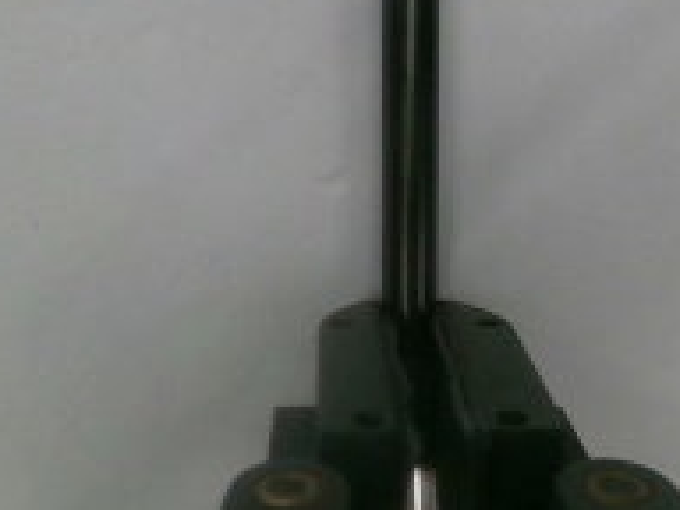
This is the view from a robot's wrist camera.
From where the picture was taken, the spot at pixel <632, 508> is about 6 centimeters away.
The camera is separated from the spot at pixel <249, 51> by 11 centimeters.
From where the picture was taken, the spot at pixel <249, 352> is about 11 centimeters away.
Taking depth into account, the spot at pixel <231, 139> and the spot at pixel <522, 235> are 4 centimeters apart.
A straight line from the spot at pixel <674, 8> to the spot at pixel <249, 51> would be 6 centimeters long.
The photo places the spot at pixel <231, 139> at a depth of 11 centimeters.
